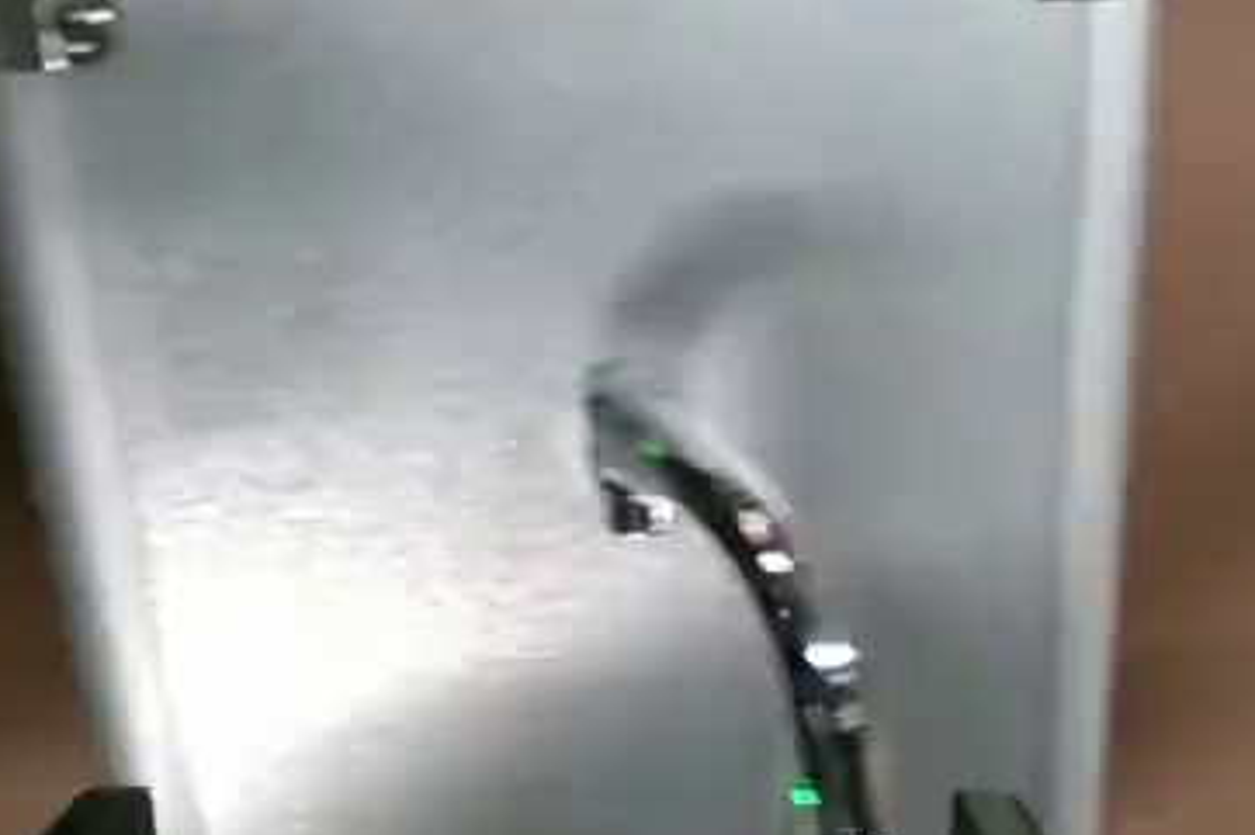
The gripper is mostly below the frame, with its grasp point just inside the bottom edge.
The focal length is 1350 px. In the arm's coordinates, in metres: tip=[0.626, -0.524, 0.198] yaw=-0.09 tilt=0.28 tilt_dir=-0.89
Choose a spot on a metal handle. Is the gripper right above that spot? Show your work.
Metal handle: at (830, 805)
Going straight down, the gripper lands at: (527, 651)
Offset right in the image ≈ 0.034 m
Offset up in the image ≈ -0.006 m
Image right, in the arm's axes = (cos(yaw), sin(yaw)) = (cos(-0.09), sin(-0.09)) = (0.996, -0.090)
Image up, in the arm's axes = (-sin(yaw), cos(yaw)) = (0.090, 0.996)
Move = offset right × image right + offset up × image up = 0.034 × (0.996, -0.090) + (-0.006) × (0.090, 0.996) = (0.033, -0.009) m
New position = tip + move = (0.626, -0.524) + (0.033, -0.009) = (0.659, -0.533) m
Length of the move = √(0.033² + (-0.009)²) = 0.034 m
Lined up (within 0.02 m)? 0.034 ≥ 0.02, so no
